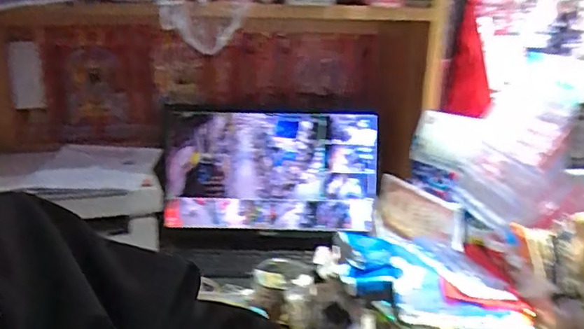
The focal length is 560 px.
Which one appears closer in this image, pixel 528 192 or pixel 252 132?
pixel 528 192

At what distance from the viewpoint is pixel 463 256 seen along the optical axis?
0.881 metres

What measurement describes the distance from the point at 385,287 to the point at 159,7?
65.1cm

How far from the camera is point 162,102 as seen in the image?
137.4cm

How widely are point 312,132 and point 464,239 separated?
1.479 ft

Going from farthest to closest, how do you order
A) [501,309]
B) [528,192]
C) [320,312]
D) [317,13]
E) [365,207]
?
1. [365,207]
2. [317,13]
3. [320,312]
4. [528,192]
5. [501,309]

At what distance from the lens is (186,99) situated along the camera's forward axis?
134.6 cm

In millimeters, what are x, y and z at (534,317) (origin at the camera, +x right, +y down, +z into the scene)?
(316, 200, 725)

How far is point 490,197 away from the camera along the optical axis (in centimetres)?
84.8

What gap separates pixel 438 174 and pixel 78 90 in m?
0.847

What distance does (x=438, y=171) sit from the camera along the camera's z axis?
1067 mm

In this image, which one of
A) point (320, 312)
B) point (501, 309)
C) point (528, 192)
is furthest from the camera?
point (320, 312)

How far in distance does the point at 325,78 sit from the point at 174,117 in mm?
381

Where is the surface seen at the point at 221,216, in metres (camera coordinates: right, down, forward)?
(-0.162, 0.120, 1.277)

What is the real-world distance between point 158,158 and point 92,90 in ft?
0.899

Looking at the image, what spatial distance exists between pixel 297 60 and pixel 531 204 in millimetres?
671

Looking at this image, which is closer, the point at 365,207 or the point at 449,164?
the point at 449,164

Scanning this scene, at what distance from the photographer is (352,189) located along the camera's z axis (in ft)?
4.111

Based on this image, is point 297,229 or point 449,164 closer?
point 449,164

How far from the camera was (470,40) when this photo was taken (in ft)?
3.867

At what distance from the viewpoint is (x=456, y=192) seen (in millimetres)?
916

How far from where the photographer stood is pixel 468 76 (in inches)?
51.81

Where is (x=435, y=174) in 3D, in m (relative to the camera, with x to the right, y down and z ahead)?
(0.277, 0.020, 1.071)
